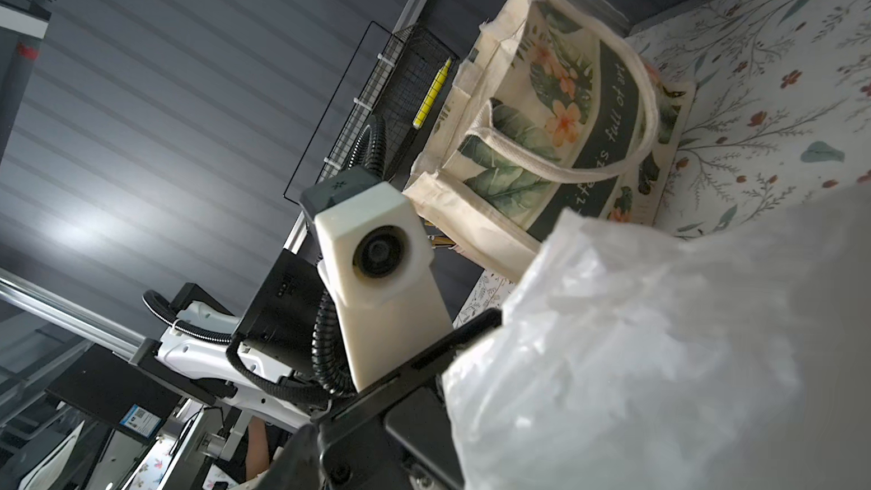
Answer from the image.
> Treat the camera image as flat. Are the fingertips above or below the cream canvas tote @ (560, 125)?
below
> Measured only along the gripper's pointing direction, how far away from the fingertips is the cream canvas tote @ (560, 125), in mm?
303
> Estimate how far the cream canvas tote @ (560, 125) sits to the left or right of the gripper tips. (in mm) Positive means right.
+150
